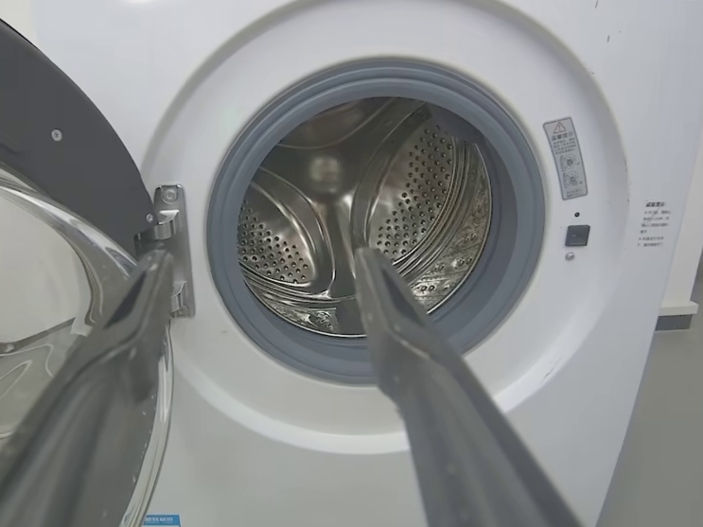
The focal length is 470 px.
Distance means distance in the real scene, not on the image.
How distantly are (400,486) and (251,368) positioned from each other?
237 millimetres

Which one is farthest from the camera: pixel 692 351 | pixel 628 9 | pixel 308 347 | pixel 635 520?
pixel 692 351

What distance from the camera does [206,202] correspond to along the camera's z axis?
44.6 cm

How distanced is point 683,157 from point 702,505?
63.3 centimetres

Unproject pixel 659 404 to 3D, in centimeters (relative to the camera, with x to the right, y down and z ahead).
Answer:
(61.7, 28.5, 105.6)

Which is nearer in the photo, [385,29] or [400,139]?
[385,29]

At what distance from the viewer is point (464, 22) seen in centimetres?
41.7

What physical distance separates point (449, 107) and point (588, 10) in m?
0.136

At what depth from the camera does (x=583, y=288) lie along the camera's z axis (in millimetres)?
544

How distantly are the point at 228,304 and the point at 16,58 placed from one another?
305mm

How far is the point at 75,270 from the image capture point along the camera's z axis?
0.270 metres

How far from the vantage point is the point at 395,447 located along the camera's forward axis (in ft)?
1.868

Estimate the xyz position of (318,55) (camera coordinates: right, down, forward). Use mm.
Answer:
(-30, -187, 410)

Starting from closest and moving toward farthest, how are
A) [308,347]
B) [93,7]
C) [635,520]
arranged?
[93,7]
[308,347]
[635,520]

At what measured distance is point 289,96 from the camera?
424 mm

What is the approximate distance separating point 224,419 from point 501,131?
418 mm

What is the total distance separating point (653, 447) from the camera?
3.081 feet

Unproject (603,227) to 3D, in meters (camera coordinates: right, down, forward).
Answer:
(0.254, -0.038, 0.519)

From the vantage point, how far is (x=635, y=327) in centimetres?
55.2

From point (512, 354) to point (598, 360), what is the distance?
0.293 feet

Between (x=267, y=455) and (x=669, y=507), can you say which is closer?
(x=267, y=455)

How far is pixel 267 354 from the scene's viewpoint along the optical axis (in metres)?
0.521

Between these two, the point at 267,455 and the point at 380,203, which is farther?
the point at 380,203
